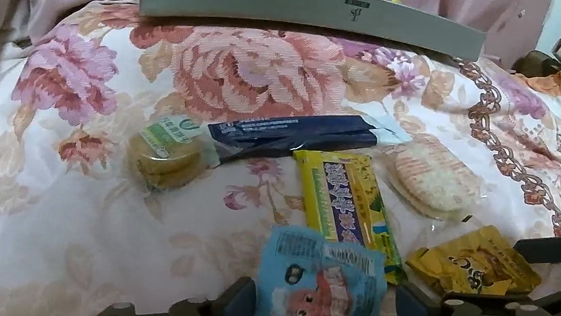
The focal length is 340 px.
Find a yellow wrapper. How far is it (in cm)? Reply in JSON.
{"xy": [478, 262], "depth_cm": 19.9}
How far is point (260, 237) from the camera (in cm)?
18.4
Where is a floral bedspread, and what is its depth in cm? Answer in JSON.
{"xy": [60, 235], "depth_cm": 13.3}
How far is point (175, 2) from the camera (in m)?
0.213
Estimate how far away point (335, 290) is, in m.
0.140
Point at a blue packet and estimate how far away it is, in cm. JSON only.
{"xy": [320, 291], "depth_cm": 13.9}
